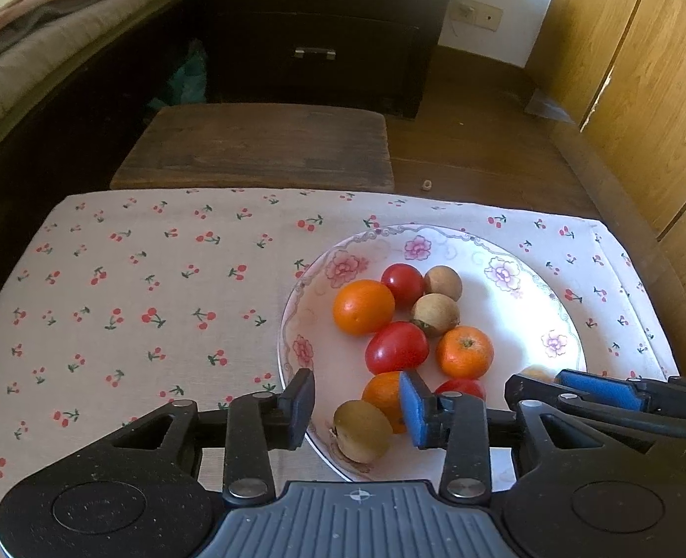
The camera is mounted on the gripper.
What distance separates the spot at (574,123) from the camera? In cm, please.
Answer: Depth: 85cm.
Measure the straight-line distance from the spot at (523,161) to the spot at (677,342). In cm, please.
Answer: Just about 61cm.
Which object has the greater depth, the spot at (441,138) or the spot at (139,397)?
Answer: The spot at (441,138) lies farther out.
